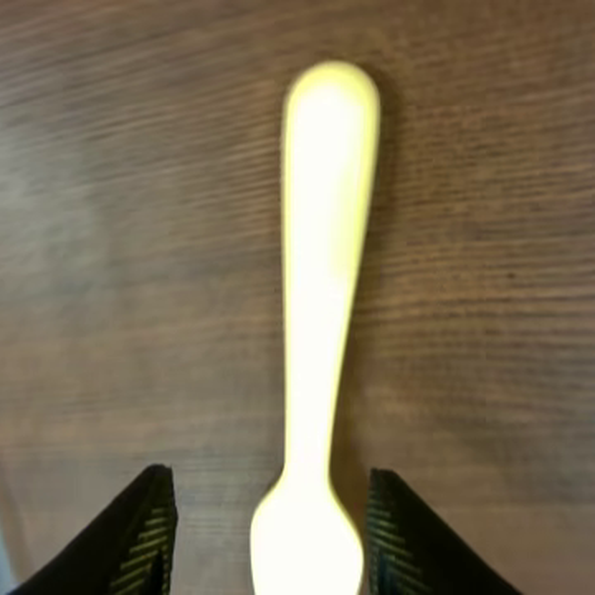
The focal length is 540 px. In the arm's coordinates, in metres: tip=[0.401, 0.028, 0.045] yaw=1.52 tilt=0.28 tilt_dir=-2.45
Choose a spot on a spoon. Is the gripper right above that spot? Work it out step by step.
Spoon: pixel (304, 537)
Going straight down, the gripper lands at: (304, 392)
Gap right in the image: about 0.001 m
Gap up in the image: about -0.044 m
Image right, in the arm's axes = (cos(yaw), sin(yaw)) = (cos(1.52), sin(1.52)) = (0.051, 0.999)
Image up, in the arm's axes = (-sin(yaw), cos(yaw)) = (-0.999, 0.051)
Move = gap right * image right + gap up * image up = 0.001 * (0.051, 0.999) + (-0.044) * (-0.999, 0.051) = (0.044, -0.001) m
Goal = tip + move = (0.401, 0.028) + (0.044, -0.001) = (0.445, 0.027) m
Distance to move = sqrt(0.044^2 + (-0.001)^2) = 0.044 m
Lined up (within 0.02 m)? 0.044 >= 0.02, so no
